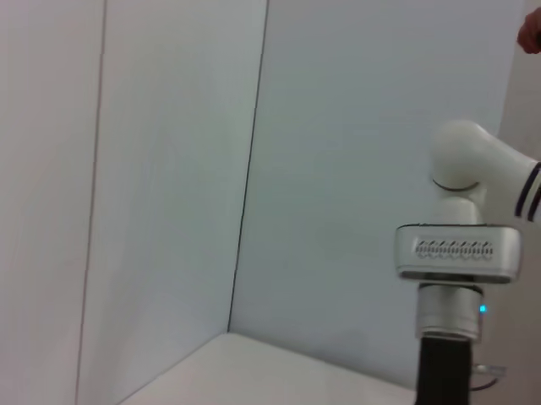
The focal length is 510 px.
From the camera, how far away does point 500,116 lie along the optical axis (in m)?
0.796

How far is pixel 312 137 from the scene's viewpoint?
873mm

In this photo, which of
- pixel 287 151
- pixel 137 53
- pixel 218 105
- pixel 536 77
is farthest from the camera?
pixel 536 77

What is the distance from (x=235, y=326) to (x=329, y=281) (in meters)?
0.203

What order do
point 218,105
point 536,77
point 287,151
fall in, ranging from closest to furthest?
point 218,105
point 287,151
point 536,77

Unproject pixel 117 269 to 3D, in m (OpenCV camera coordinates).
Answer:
(-0.175, 0.077, 0.615)

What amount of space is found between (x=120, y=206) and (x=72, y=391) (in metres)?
0.215

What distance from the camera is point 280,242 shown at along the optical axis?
917 mm

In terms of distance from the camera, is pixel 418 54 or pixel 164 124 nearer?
pixel 164 124

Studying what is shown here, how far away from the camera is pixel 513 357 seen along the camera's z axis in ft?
5.320

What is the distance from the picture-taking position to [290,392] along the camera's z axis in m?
0.773

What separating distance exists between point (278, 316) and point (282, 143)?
1.022 feet

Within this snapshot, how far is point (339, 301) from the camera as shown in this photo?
0.889m

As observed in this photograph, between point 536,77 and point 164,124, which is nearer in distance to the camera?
point 164,124

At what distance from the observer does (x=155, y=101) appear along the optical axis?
621mm

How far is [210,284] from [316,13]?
0.479m

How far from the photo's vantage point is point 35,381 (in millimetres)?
526

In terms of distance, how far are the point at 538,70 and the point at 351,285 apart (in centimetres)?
107.7

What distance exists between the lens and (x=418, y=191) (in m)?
0.832

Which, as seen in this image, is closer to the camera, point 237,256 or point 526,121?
point 237,256

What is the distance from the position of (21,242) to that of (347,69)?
0.569 m

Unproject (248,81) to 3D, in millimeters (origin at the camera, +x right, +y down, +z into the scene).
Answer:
(-26, -204, 848)

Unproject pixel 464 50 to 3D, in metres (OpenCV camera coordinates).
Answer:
(0.301, -0.234, 0.784)
